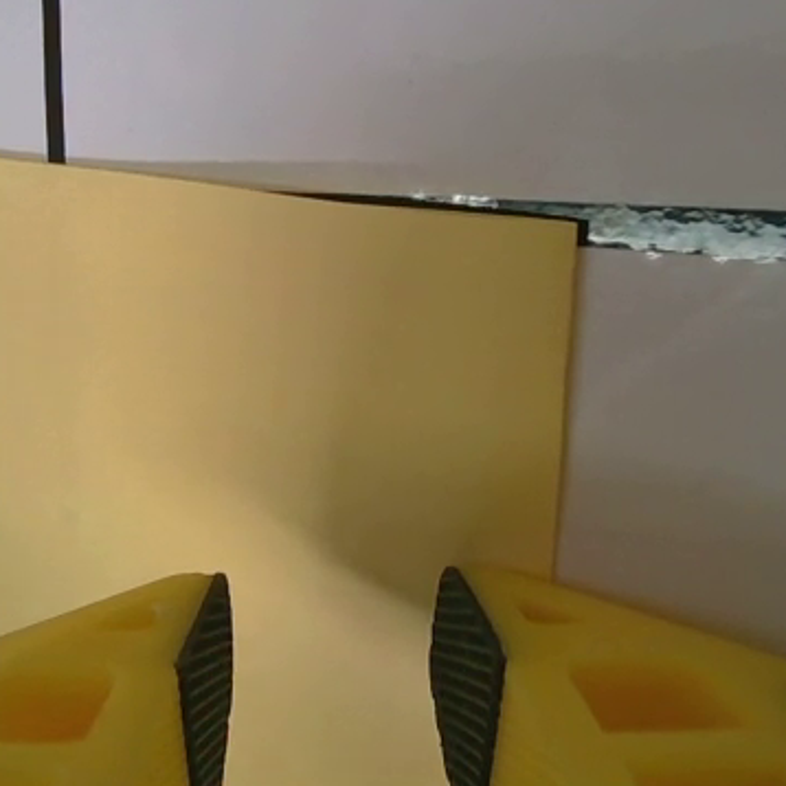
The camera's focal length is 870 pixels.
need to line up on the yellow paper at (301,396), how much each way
Left by 0.004m, up by 0.016m
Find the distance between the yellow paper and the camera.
Around 0.102m
